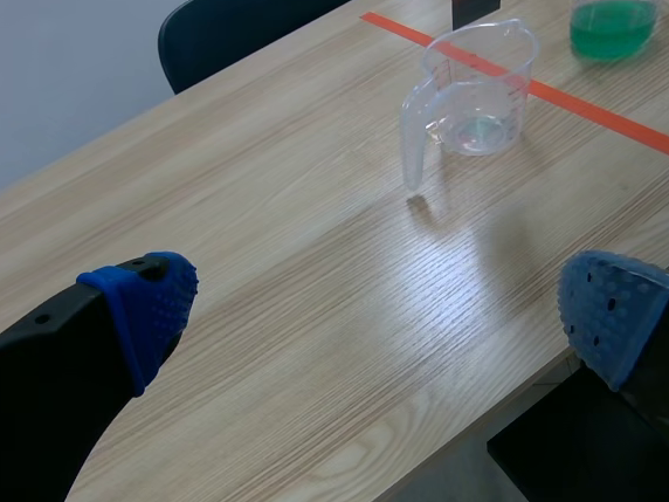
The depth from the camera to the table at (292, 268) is 389 mm.
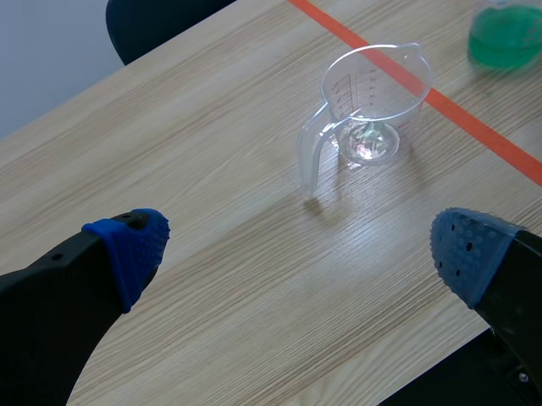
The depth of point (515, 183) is 296 mm.
